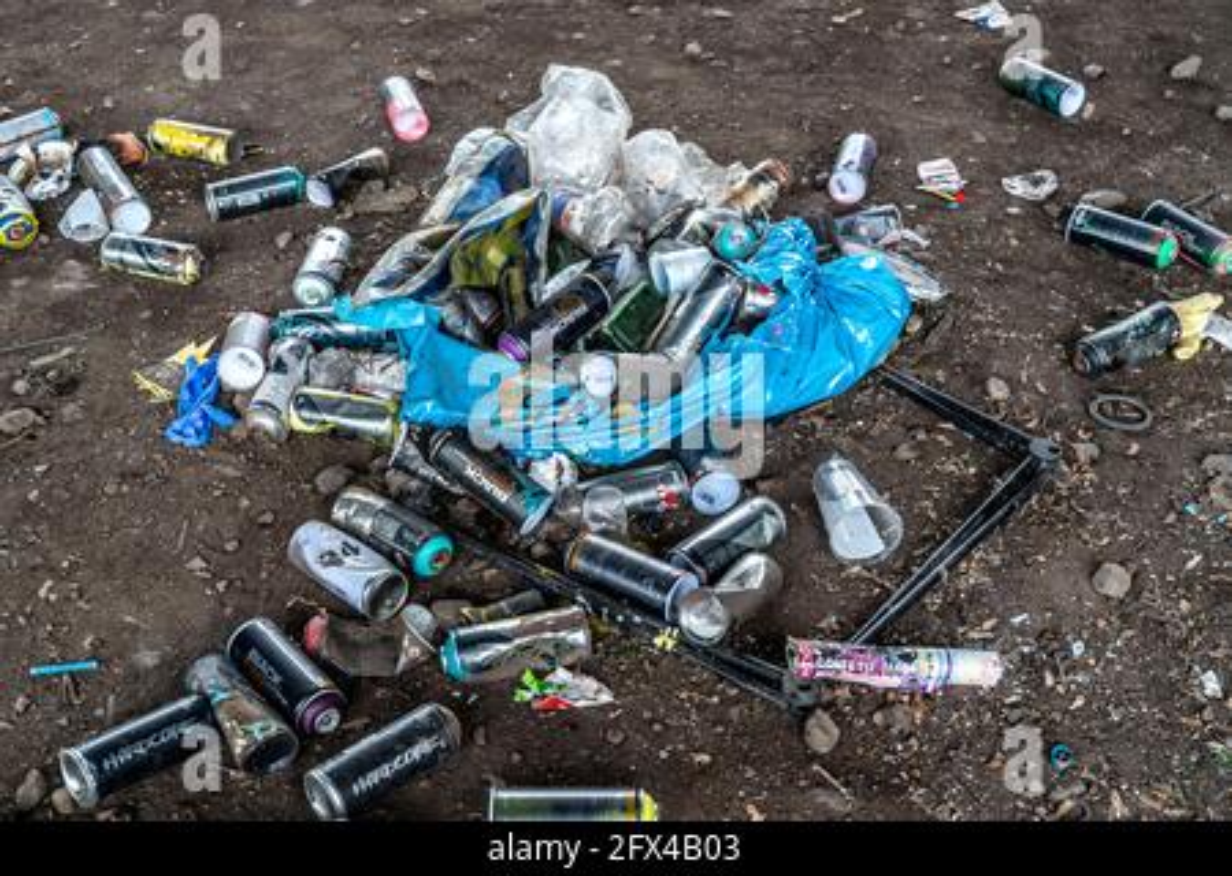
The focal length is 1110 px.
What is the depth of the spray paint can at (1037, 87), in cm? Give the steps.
Edge pixels: (1000, 65), (1084, 107)
Physical span ≈ 38.1 cm
Span in the image = sqrt((1084 - 1000)^2 + (107 - 65)^2) = 94 px
Distance from the camera = focal length * physical span / span in the image = 1110 * 38.1 / 94 = 449.9 cm
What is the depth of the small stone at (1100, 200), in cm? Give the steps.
Edge pixels: (1081, 195), (1128, 202)
Physical span ≈ 17.7 cm
Span in the image = sqrt((1128 - 1081)^2 + (202 - 195)^2) = 48 px
Distance from the camera = focal length * physical span / span in the image = 1110 * 17.7 / 48 = 409.3 cm
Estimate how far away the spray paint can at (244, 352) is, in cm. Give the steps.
Edge pixels: (250, 311), (237, 393)
Physical span ≈ 25.6 cm
Span in the image = sqrt((250 - 237)^2 + (393 - 311)^2) = 83 px
Distance from the camera = focal length * physical span / span in the image = 1110 * 25.6 / 83 = 342.4 cm
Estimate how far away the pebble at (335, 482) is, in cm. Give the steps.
Edge pixels: (316, 492), (349, 467)
Physical span ≈ 12.0 cm
Span in the image = sqrt((349 - 316)^2 + (492 - 467)^2) = 41 px
Distance from the camera = focal length * physical span / span in the image = 1110 * 12.0 / 41 = 324.9 cm
